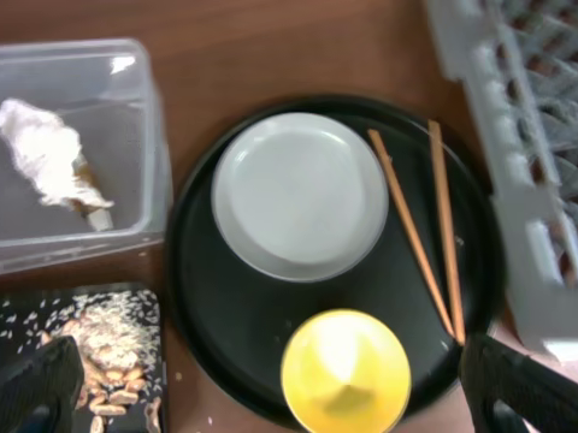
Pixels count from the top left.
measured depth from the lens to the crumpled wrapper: 403mm
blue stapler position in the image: Not in the image
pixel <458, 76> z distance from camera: 467mm
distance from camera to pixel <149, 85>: 360mm
